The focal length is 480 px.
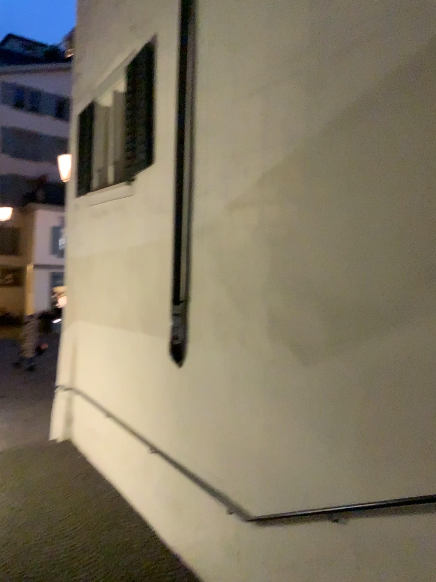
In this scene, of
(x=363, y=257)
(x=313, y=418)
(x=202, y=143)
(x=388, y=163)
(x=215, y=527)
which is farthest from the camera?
(x=202, y=143)

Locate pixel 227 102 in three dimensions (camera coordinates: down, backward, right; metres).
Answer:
(-1.49, -3.97, 0.08)

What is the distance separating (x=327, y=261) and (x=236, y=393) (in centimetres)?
141

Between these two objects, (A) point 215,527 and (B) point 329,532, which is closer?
(B) point 329,532

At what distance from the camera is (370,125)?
2629 mm

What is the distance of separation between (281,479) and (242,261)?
1.59 metres

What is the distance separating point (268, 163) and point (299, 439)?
190cm

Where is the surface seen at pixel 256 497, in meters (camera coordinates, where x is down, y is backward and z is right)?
(1.56, -3.55, 0.29)

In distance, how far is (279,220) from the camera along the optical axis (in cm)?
337

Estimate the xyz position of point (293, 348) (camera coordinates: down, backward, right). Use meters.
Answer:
(0.42, -3.22, 0.51)

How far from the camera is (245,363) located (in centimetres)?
371

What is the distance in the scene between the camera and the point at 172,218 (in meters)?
4.91

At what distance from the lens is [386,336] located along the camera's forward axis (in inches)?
101

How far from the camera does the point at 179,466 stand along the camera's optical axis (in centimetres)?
466

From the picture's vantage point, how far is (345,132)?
9.17ft

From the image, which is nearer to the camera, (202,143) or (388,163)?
(388,163)

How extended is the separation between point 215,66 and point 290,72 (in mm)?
1140

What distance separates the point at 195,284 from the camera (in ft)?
14.7

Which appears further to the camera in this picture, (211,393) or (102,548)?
(102,548)

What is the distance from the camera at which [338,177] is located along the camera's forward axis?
2.85m

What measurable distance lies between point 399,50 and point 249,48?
1.52m

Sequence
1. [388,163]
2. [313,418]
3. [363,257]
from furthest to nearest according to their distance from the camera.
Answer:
[313,418] → [363,257] → [388,163]

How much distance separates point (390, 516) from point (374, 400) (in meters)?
0.58
